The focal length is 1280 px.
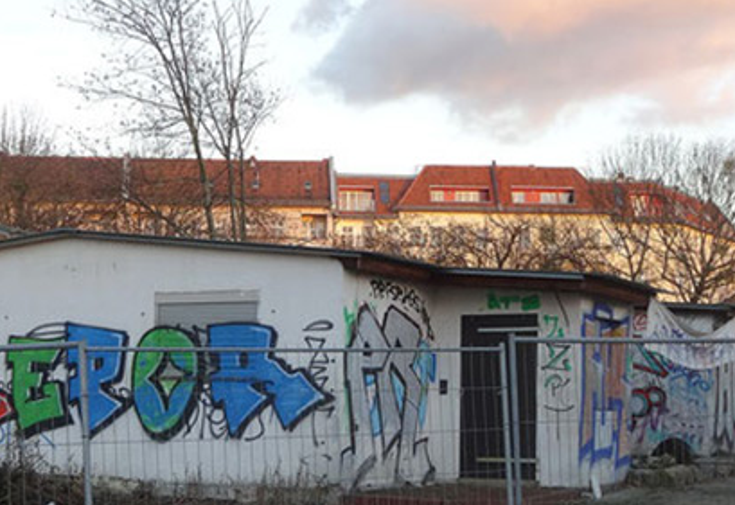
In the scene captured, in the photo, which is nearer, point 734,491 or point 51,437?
point 51,437

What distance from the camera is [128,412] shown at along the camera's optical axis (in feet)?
32.7

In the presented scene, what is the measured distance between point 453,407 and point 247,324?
706 centimetres

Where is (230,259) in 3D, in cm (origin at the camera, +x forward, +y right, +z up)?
(1650, -176, -9)

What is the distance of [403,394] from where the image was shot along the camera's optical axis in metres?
9.86

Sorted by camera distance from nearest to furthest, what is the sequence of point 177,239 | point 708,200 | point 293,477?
point 293,477 → point 177,239 → point 708,200

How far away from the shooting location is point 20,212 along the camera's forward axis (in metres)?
37.7

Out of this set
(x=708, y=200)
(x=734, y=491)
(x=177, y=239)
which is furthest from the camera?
(x=708, y=200)

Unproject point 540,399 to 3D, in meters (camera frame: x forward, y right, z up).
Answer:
(11.36, 1.51, -1.30)

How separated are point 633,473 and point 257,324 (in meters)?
5.19

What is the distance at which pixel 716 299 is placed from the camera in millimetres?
43355

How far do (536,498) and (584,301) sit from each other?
647 centimetres

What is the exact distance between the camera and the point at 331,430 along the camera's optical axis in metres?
9.24

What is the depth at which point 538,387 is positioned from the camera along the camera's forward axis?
1129cm

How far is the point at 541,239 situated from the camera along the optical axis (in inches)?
1663

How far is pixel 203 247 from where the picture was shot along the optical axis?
54.1 ft

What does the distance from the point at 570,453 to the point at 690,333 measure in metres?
10.1

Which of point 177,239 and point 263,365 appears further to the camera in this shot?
point 177,239

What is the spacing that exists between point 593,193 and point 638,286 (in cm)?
2777

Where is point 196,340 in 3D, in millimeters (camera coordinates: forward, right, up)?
(16587, -2216, -1143)

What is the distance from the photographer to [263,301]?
1632 centimetres

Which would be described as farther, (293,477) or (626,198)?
(626,198)

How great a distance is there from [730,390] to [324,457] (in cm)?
517
